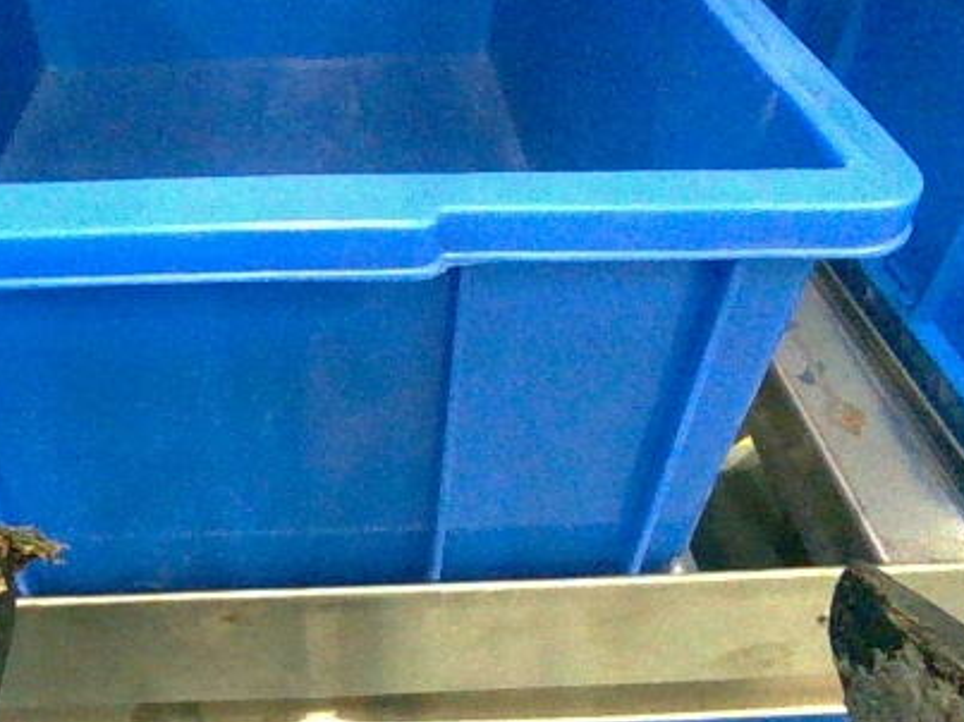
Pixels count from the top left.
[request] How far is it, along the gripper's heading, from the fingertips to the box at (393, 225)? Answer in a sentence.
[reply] Counting only the direction the gripper points, the box at (393, 225) is ahead of the jaw tips by 116 millimetres.
